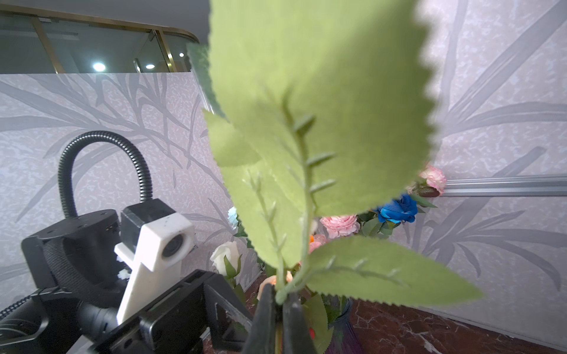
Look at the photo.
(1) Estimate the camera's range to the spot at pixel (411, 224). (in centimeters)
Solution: 58.4 centimeters
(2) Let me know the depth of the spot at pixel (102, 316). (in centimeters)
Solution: 18.4 centimeters
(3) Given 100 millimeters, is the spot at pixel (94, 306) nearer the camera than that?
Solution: no
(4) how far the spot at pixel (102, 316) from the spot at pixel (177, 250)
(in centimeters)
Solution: 11.1 centimeters
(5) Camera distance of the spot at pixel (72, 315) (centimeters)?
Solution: 19.9 centimeters
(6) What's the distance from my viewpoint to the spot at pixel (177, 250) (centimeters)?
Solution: 15.5 centimeters
